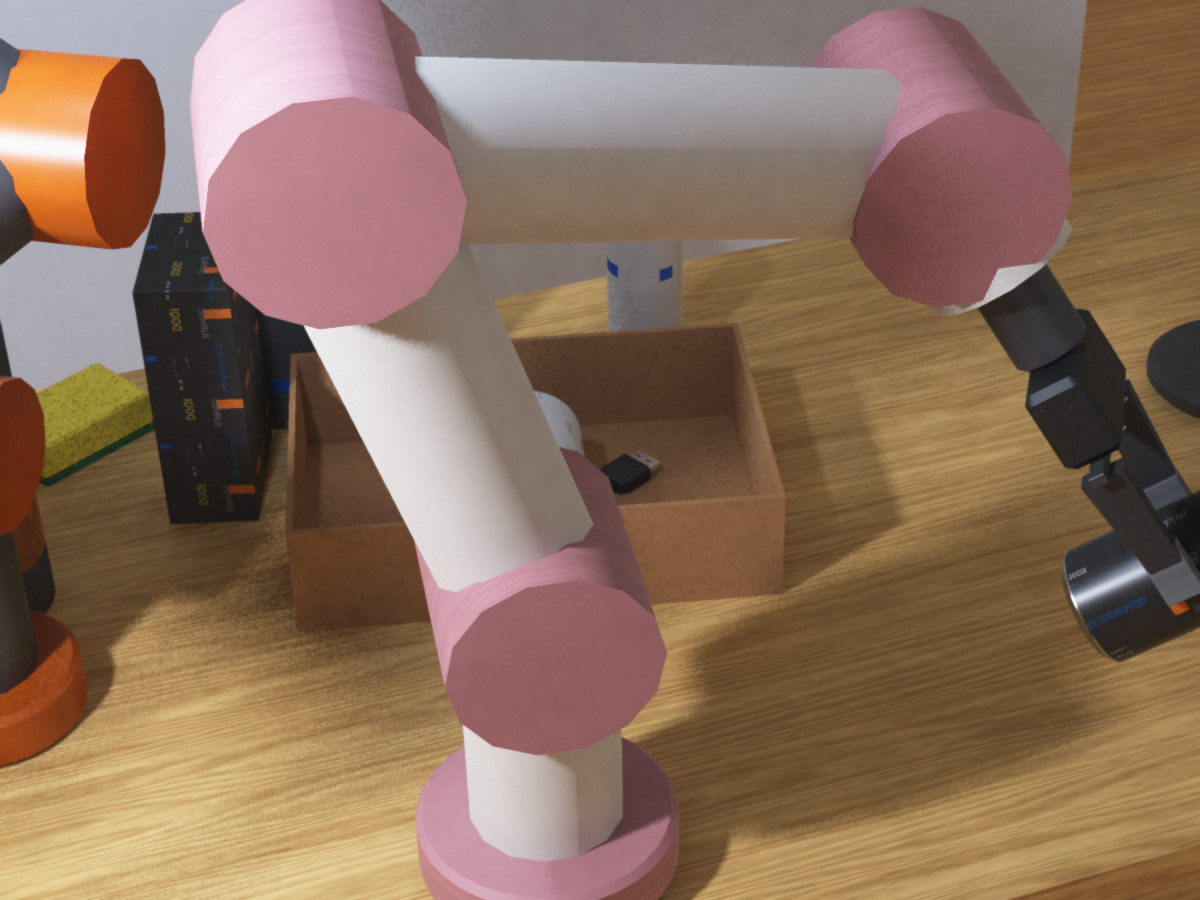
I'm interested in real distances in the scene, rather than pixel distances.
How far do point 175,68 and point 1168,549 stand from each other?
0.969 m

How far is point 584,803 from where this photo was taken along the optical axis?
1.173 metres

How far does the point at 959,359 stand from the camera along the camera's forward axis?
1.633 m

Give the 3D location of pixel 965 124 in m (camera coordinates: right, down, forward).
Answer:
(0.170, -0.152, 1.066)

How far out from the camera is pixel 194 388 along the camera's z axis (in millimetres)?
1433

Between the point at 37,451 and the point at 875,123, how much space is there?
50.3 cm

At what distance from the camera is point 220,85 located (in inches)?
37.57

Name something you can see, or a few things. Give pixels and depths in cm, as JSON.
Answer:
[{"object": "sponge", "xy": [90, 419], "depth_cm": 154.0}]

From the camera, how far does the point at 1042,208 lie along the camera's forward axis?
110.1 centimetres

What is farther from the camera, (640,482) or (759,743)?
(640,482)

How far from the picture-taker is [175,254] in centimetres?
142.7

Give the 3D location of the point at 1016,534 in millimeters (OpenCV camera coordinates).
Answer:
(267, 54, 1464)

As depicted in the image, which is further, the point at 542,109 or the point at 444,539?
the point at 444,539

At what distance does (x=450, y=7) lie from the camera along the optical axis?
6.107 feet

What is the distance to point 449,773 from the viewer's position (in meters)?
1.243

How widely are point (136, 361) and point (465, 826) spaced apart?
84.7 centimetres

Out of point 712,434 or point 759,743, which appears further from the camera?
point 712,434

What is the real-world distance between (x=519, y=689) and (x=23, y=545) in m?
0.426
